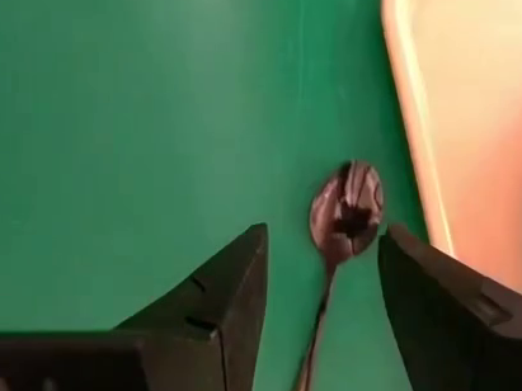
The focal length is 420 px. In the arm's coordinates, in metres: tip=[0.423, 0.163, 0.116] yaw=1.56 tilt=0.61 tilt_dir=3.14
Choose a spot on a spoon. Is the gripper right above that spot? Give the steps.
Spoon: pixel (342, 230)
Where the gripper would land: (314, 265)
Gap right in the image ≈ 0.015 m
Gap up in the image ≈ 0.018 m
Image right, in the arm's axes = (cos(yaw), sin(yaw)) = (cos(1.56), sin(1.56)) = (0.011, 1.000)
Image up, in the arm's axes = (-sin(yaw), cos(yaw)) = (-1.000, 0.011)
Move = gap right × image right + gap up × image up = 0.015 × (0.011, 1.000) + 0.018 × (-1.000, 0.011) = (-0.018, 0.015) m
New position = tip + move = (0.423, 0.163) + (-0.018, 0.015) = (0.405, 0.178) m
Length of the move = √((-0.018)² + 0.015²) = 0.023 m
Lined up (within 0.02 m)? 0.023 ≥ 0.02, so no
